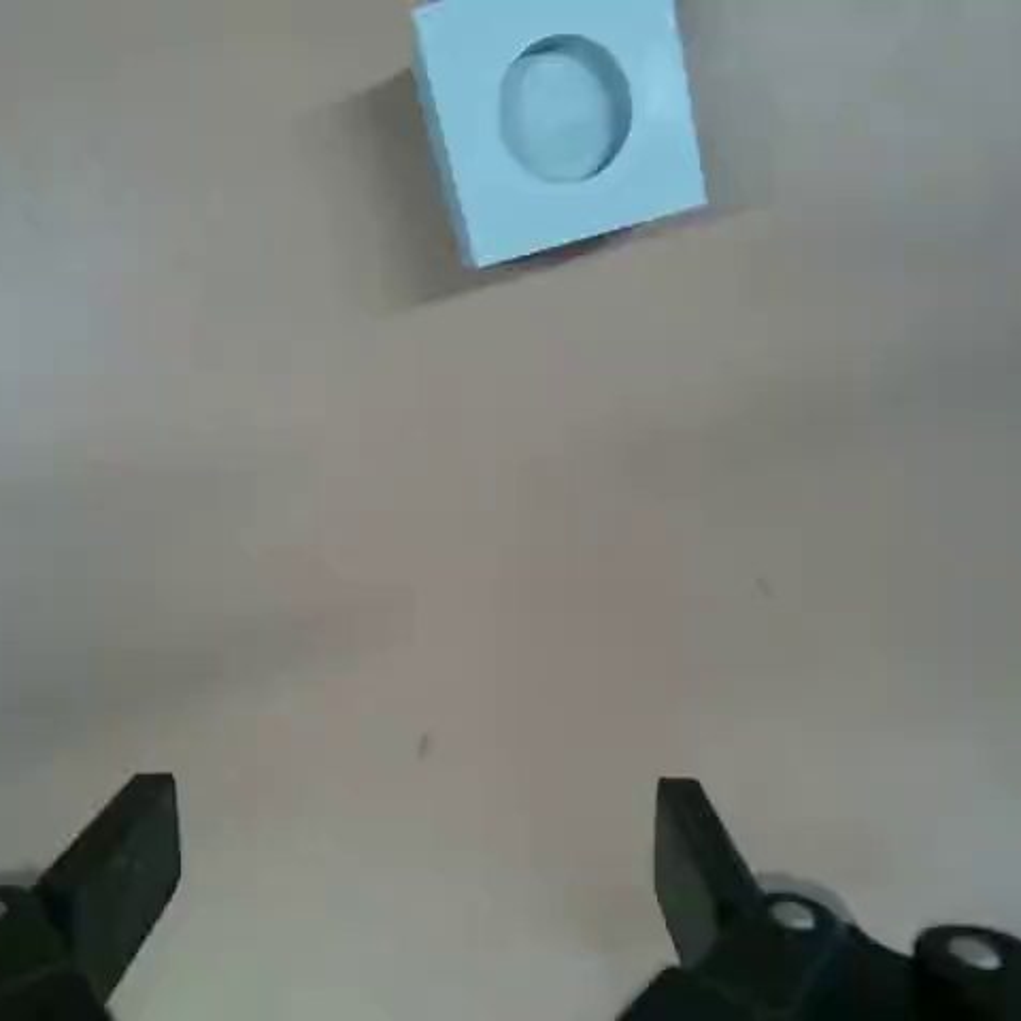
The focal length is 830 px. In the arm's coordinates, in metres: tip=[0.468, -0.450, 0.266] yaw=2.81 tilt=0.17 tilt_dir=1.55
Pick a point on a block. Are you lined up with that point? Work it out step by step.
Block: pixel (558, 107)
Where the gripper would land: (429, 469)
Gap right in the picture: about 0.052 m
Gap up in the picture: about 0.154 m
Picture right, in the arm's axes = (cos(yaw), sin(yaw)) = (cos(2.81), sin(2.81)) = (-0.946, 0.326)
Picture up, in the arm's axes = (-sin(yaw), cos(yaw)) = (-0.326, -0.946)
Move = gap right * picture right + gap up * picture up = 0.052 * (-0.946, 0.326) + 0.154 * (-0.326, -0.946) = (-0.099, -0.129) m
New position = tip + move = (0.468, -0.450) + (-0.099, -0.129) = (0.369, -0.579) m
Distance to move = sqrt((-0.099)^2 + (-0.129)^2) = 0.163 m
Lined up (within 0.02 m)? 0.163 >= 0.02, so no
